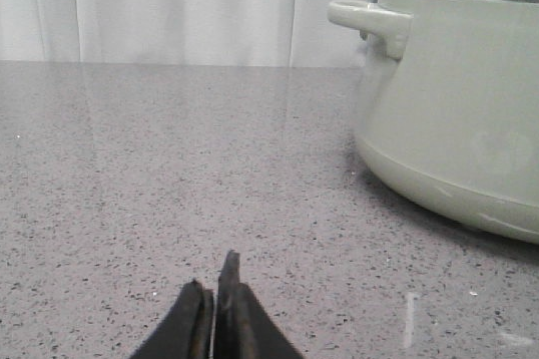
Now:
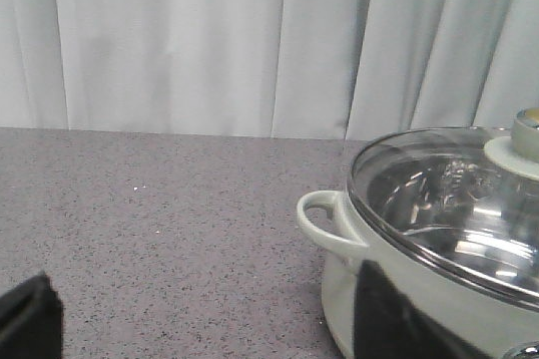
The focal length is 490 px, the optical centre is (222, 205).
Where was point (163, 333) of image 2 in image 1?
[181, 179]
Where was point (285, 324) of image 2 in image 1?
[313, 174]
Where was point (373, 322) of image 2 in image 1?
on the gripper
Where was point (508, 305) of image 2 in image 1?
out of view
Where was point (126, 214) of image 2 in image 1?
[140, 110]
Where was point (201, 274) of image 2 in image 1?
[221, 144]
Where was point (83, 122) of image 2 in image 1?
[96, 54]
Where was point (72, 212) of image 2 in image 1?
[83, 108]
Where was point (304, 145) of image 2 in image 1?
[324, 71]
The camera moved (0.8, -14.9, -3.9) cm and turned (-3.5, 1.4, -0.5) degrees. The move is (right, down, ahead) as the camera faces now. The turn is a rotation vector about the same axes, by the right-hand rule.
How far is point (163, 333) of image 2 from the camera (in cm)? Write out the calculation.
Match in image 1: (181, 179)
Lens distortion: small
With the camera's turn undone = (181, 179) rotated by (3.5, -1.4, 0.5) degrees = (169, 148)
Shift in y = 148 - 333 = -185 px
Pixels from centre = 148 - 205 = -57 px
Depth = (focal length * move down - pixels from centre * move ahead) / shift = (490 * (-14.9) - (-57) * (-3.9)) / (-185) = (-7301 - 222.3) / (-185) = -7523.3 / (-185) = 40.7 cm
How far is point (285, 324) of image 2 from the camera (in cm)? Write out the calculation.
Match in image 1: (313, 174)
Lens distortion: small
With the camera's turn undone = (313, 174) rotated by (3.5, -1.4, 0.5) degrees = (302, 145)
Shift in y = 145 - 324 = -179 px
Pixels from centre = 145 - 205 = -60 px
Depth = (focal length * move down - pixels from centre * move ahead) / shift = (490 * (-14.9) - (-60) * (-3.9)) / (-179) = (-7301 - 234) / (-179) = -7535 / (-179) = 42.1 cm
